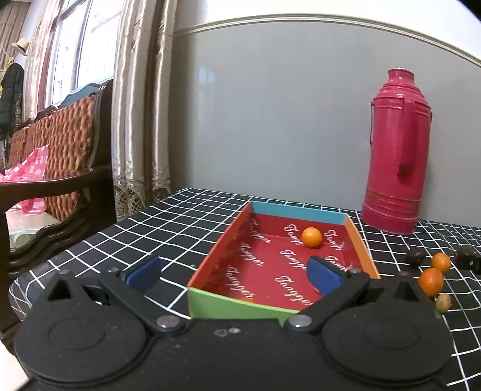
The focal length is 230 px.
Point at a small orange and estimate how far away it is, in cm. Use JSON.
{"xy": [311, 236], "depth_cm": 32.8}
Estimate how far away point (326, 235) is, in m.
0.347
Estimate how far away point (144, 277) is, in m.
0.107
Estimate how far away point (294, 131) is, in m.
0.558
